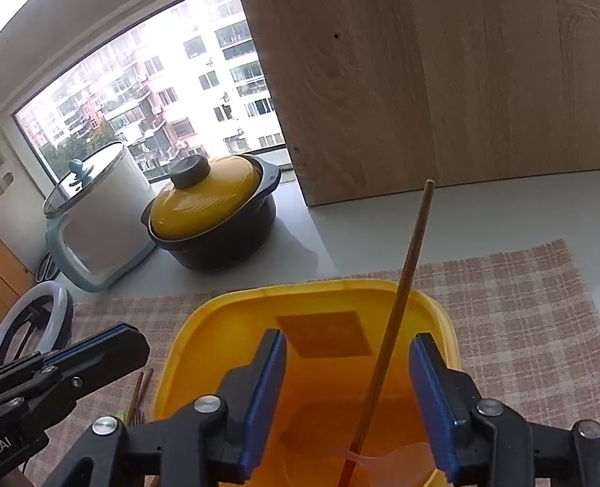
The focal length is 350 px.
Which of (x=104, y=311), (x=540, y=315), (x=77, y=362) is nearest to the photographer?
(x=77, y=362)

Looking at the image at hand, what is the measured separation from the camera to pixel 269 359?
0.104m

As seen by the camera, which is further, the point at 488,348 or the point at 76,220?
the point at 76,220

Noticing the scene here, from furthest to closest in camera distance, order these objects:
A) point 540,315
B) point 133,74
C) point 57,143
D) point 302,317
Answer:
point 57,143, point 133,74, point 540,315, point 302,317

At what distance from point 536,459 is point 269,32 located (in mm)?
403

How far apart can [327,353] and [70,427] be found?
1.187 feet

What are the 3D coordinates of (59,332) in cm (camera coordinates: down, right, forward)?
(13.0, -36.7, 42.9)

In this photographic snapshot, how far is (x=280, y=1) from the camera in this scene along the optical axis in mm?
309

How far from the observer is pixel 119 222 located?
0.462 m

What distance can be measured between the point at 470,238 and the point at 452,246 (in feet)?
0.073

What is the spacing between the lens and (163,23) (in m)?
0.431

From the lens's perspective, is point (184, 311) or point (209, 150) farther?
point (209, 150)

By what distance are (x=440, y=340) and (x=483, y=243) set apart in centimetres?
23.8

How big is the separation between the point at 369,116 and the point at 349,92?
3.5 cm

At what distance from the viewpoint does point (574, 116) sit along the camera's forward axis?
12.26 inches

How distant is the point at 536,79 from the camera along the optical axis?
301mm

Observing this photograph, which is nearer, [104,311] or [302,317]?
[302,317]

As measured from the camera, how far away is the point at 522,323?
256 mm

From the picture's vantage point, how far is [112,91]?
20.51 inches

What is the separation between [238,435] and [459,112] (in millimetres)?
390

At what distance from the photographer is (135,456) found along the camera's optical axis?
0.067 m

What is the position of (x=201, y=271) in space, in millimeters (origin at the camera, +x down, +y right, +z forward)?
(35, -127, 440)

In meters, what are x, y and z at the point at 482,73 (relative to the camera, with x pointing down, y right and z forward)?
(-0.189, 0.194, 0.316)
